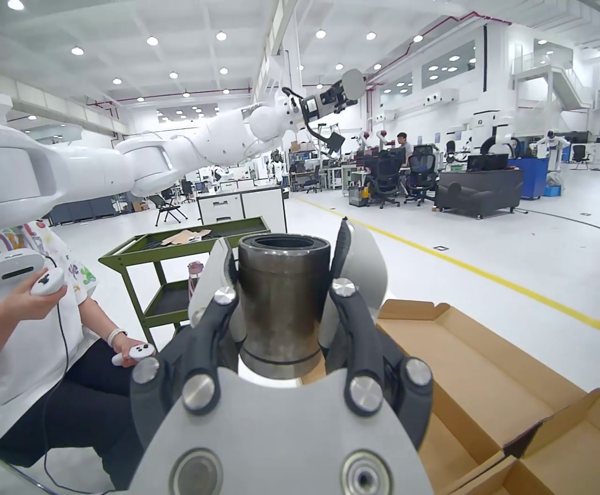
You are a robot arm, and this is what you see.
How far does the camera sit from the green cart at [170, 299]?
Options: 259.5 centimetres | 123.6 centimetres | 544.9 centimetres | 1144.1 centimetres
123.6 centimetres
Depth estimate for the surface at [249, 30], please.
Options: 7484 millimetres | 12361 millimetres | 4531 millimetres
4531 millimetres
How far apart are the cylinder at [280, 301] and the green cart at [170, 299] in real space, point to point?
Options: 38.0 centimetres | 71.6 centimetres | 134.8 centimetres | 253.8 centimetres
134.8 centimetres
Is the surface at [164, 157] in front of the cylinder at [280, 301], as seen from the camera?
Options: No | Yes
No
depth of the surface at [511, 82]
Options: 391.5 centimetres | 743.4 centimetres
391.5 centimetres
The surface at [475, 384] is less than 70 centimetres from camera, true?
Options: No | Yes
Yes
